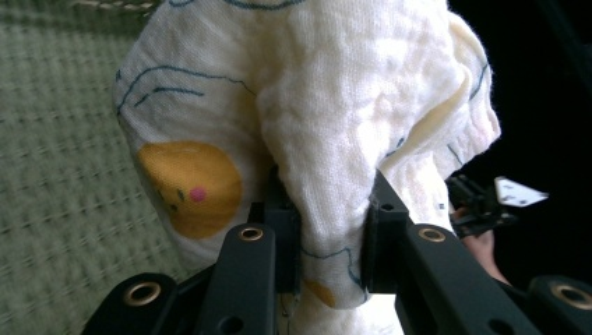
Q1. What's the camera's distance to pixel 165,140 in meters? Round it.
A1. 0.09 metres.

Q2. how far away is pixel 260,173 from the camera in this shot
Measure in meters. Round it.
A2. 0.10 metres.

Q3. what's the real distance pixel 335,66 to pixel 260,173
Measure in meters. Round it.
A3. 0.04 metres.

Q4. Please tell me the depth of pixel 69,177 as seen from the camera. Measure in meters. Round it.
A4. 0.22 metres.

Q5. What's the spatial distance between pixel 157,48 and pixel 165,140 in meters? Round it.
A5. 0.03 metres.

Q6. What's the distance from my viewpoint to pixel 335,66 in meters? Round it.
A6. 0.07 metres.

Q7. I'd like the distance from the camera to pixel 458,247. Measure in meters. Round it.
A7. 0.07 metres.

